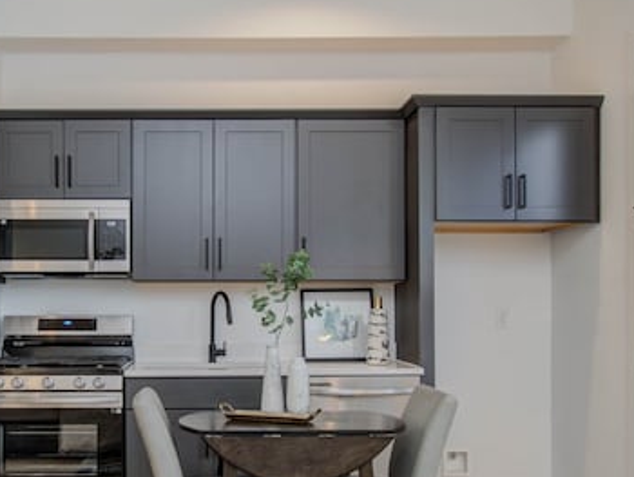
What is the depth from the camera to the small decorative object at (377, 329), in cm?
423.4
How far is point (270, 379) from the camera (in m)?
3.10
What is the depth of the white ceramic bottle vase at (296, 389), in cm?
304.7
